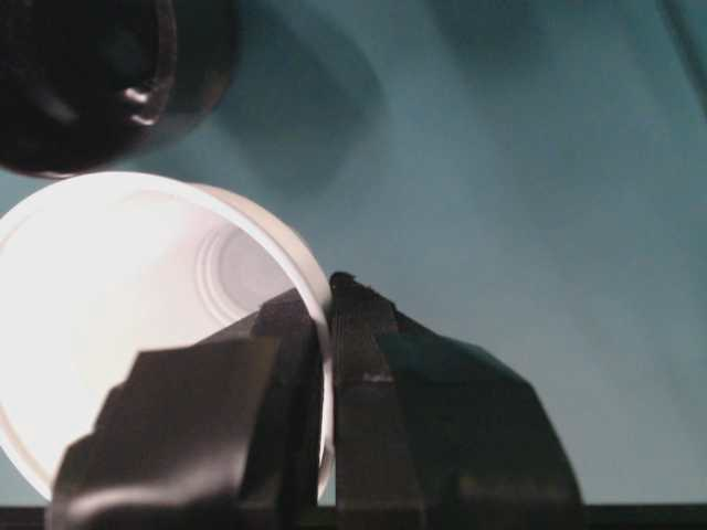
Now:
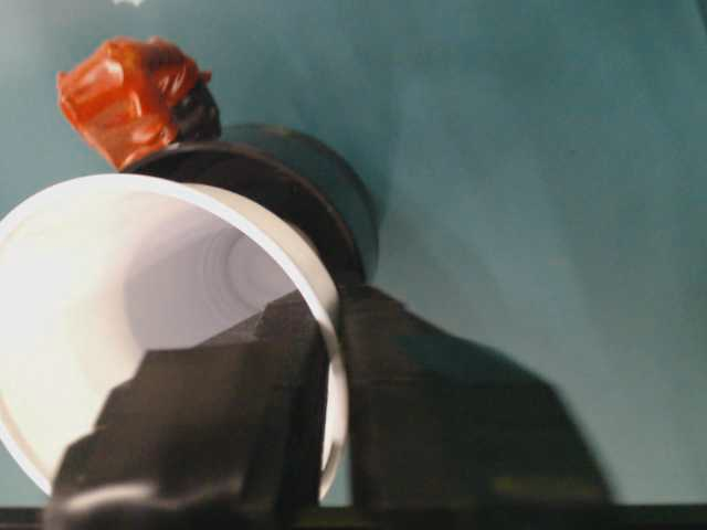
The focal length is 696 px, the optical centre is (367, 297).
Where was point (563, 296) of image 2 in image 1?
[441, 72]
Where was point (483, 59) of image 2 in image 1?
out of view
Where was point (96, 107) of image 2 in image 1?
out of view
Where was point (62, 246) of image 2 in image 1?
out of view
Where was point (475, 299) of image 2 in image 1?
[354, 87]
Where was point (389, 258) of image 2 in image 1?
[264, 54]
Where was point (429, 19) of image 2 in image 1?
out of view
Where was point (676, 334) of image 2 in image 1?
[562, 100]
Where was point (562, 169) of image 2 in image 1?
out of view
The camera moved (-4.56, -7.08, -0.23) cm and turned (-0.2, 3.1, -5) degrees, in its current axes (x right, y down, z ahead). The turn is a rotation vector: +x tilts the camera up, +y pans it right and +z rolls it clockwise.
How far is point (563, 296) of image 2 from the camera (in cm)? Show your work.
Match in image 1: (441, 72)
Lens distortion: small
Corrected for the turn = (441, 72) rotated by (0.2, -3.1, 5) degrees = (423, 76)
Disparity in y = 76 - 296 = -220 px
Pixels from centre = 76 - 297 = -221 px
Depth = (focal length * move down - pixels from centre * move ahead) / disparity = (696 * (-7.08) - (-221) * (-0.23)) / (-220) = (-4927.68 - 50.83) / (-220) = -4978.51 / (-220) = 22.6 cm
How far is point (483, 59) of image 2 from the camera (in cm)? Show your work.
Match in image 1: out of view, so can't triangulate
Depth by eye ≈ 20.2 cm
